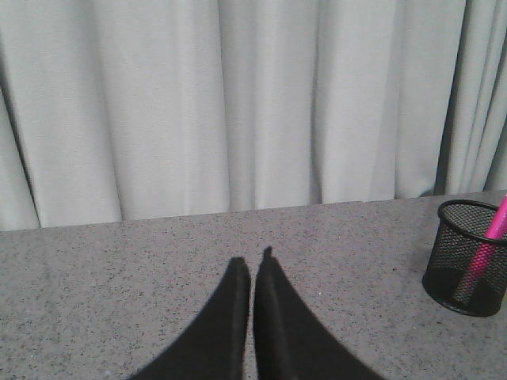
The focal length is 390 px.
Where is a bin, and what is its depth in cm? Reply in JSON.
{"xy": [447, 262], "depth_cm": 42.2}
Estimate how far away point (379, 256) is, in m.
0.51
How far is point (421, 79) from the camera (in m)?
0.62
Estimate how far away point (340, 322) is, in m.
0.40
